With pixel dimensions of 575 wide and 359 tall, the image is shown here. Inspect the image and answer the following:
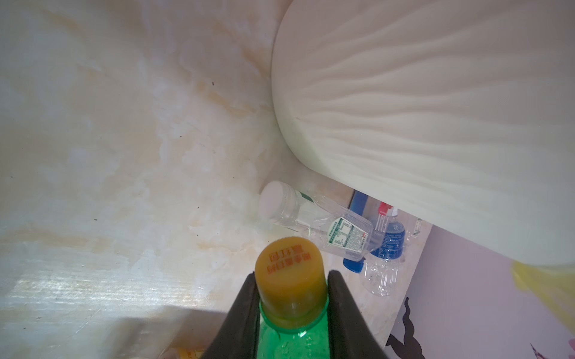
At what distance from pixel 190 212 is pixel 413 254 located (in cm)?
61.1

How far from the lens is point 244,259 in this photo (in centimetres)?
23.3

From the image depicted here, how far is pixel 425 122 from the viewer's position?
9.7 cm

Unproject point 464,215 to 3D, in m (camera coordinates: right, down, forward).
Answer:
(0.093, 0.022, 0.107)

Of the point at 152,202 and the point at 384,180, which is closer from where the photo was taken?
the point at 384,180

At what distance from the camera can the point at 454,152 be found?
0.09m

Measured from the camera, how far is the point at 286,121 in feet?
0.67

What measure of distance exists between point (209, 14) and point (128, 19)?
58 millimetres

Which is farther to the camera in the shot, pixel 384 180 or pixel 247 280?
pixel 384 180

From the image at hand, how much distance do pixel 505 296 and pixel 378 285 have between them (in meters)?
0.43

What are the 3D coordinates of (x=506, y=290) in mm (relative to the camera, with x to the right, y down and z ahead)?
(553, 288, 513)

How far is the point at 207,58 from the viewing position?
17.2 cm

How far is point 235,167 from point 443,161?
168 millimetres

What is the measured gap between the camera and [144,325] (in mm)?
184

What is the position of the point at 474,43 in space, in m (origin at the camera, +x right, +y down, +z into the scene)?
(0.070, -0.045, 0.076)

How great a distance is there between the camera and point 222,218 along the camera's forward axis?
207mm

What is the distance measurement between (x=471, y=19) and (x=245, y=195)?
0.20m

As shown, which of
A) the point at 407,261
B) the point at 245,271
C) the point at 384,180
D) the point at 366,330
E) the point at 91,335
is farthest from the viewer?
the point at 407,261

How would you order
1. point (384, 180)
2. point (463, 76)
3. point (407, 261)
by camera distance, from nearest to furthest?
point (463, 76), point (384, 180), point (407, 261)

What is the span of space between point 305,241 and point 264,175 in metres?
0.14

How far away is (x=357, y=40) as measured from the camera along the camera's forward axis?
0.390ft

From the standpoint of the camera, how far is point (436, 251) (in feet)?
2.09

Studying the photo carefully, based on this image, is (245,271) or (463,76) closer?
(463,76)
